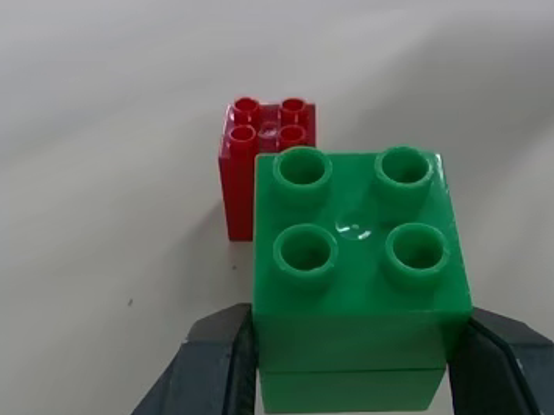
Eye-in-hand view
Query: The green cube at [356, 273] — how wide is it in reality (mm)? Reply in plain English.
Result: The real width of the green cube at [356, 273] is roughly 32 mm.
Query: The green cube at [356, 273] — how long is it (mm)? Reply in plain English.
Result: The longest measurement of the green cube at [356, 273] is around 46 mm.
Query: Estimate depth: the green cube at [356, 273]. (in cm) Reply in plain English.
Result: The green cube at [356, 273] appears at a camera distance of 9.3 cm.
